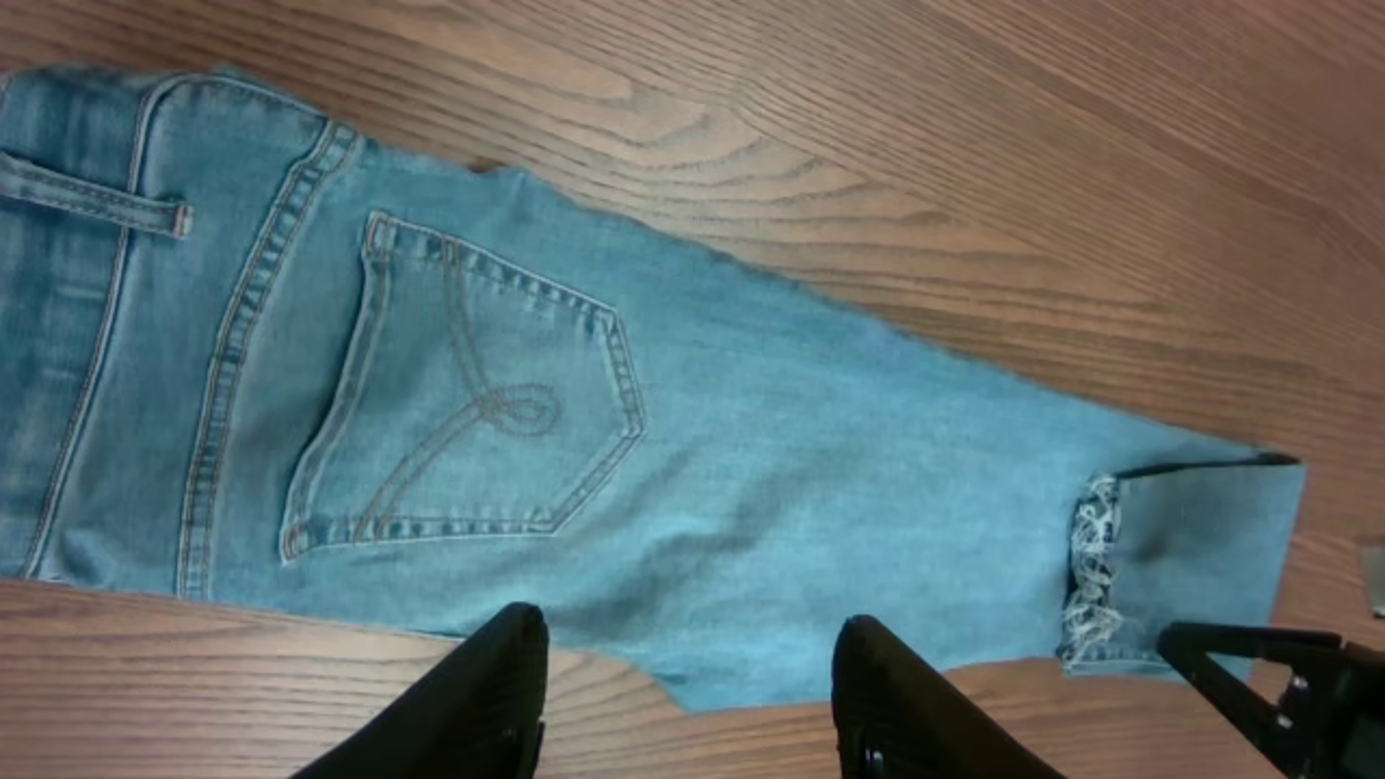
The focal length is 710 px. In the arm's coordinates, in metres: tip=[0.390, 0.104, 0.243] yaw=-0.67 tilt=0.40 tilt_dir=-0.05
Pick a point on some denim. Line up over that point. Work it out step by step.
Denim: at (405, 399)
Going straight down, the gripper lands at: (519, 351)
Error right in the image ~ -0.048 m
Error up in the image ~ -0.016 m
Image right, in the arm's axes = (cos(yaw), sin(yaw)) = (cos(-0.67), sin(-0.67)) = (0.784, -0.621)
Image up, in the arm's axes = (-sin(yaw), cos(yaw)) = (0.621, 0.784)
Move = error right * image right + error up * image up = -0.048 * (0.784, -0.621) + (-0.016) * (0.621, 0.784) = (-0.048, 0.017) m
Goal = tip + move = (0.390, 0.104) + (-0.048, 0.017) = (0.342, 0.121) m
Distance to move = sqrt((-0.048)**2 + 0.017**2) = 0.051 m
Lined up before the move (within 0.02 m)? 0.051 >= 0.02, so no
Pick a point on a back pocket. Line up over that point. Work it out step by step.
Back pocket: at (483, 425)
Going straight down, the gripper lands at: (519, 351)
Error right in the image ~ -0.017 m
Error up in the image ~ -0.031 m
Image right, in the arm's axes = (cos(yaw), sin(yaw)) = (cos(-0.67), sin(-0.67)) = (0.784, -0.621)
Image up, in the arm's axes = (-sin(yaw), cos(yaw)) = (0.621, 0.784)
Move = error right * image right + error up * image up = -0.017 * (0.784, -0.621) + (-0.031) * (0.621, 0.784) = (-0.033, -0.014) m
Goal = tip + move = (0.390, 0.104) + (-0.033, -0.014) = (0.357, 0.090) m
Distance to move = sqrt((-0.033)**2 + (-0.014)**2) = 0.036 m
Lined up before the move (within 0.02 m)? 0.036 >= 0.02, so no
